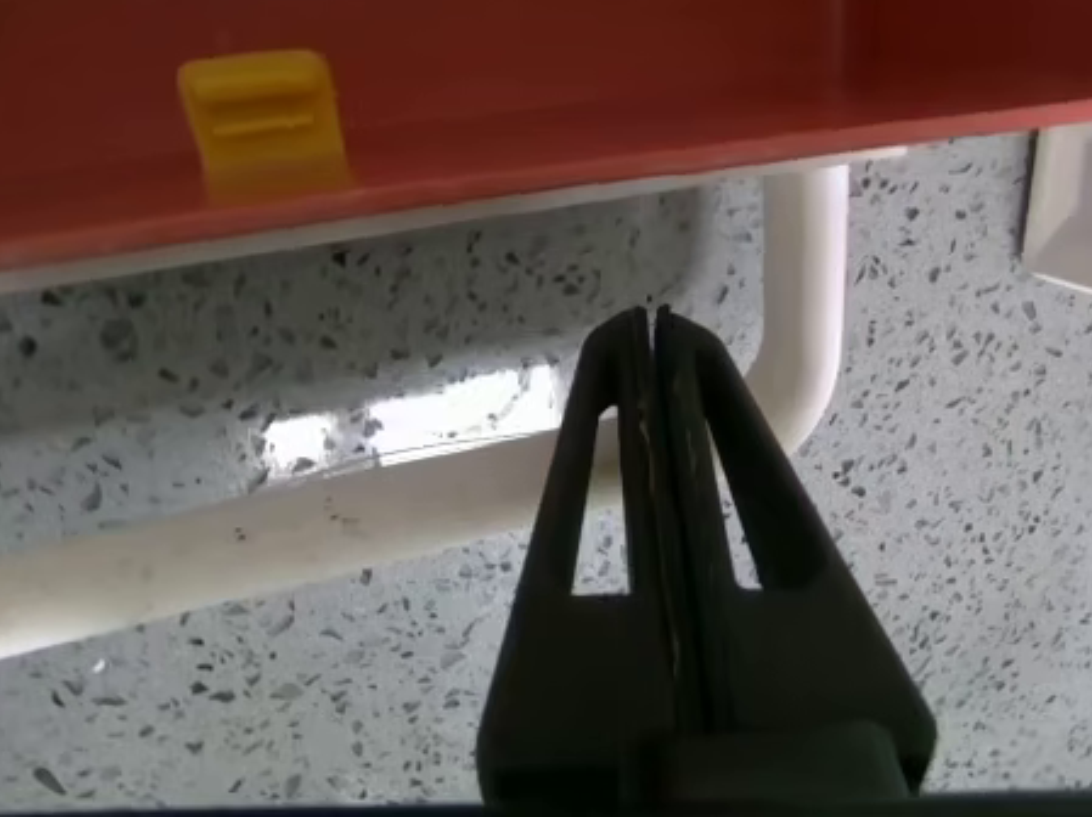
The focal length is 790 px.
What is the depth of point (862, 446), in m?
0.18
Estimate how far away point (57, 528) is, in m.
0.13
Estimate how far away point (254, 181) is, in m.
0.09
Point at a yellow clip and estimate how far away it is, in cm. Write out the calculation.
Position in the image: (259, 117)
Endpoints: (196, 137), (338, 113)
Apparent size = √((338 − 196)² + (137 − 113)²) = 144 px
True size ≈ 1.7 cm
Depth = focal length × true size / apparent size = 790 × 1.7 / 144 = 9.3 cm
